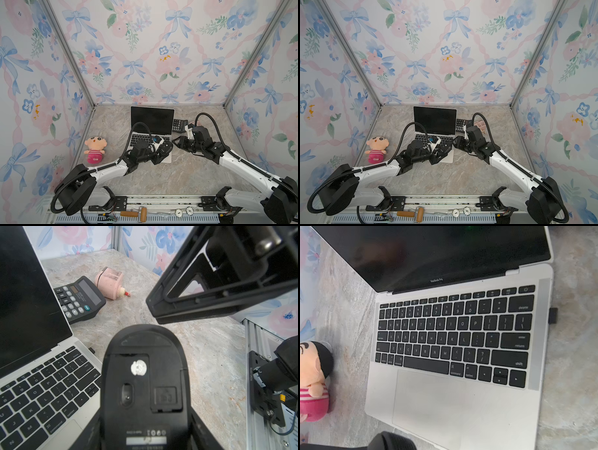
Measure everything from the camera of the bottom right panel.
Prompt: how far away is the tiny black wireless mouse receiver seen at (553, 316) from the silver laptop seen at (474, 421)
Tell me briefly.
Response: Approximately 5.6 in.

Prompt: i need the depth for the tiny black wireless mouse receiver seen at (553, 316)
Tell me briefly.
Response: About 9.3 in.

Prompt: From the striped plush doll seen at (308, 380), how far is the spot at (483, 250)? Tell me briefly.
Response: Around 17.7 in, point to point.

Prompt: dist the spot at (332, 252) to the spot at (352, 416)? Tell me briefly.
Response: 16.8 in or so.

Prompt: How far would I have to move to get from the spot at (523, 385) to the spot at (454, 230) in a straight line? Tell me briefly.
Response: They're about 6.8 in apart.

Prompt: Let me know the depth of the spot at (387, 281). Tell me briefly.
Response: Roughly 15.1 in.

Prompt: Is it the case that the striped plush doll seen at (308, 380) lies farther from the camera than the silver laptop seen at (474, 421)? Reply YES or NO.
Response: YES

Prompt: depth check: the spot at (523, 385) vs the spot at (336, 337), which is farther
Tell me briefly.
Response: That would be the spot at (336, 337).

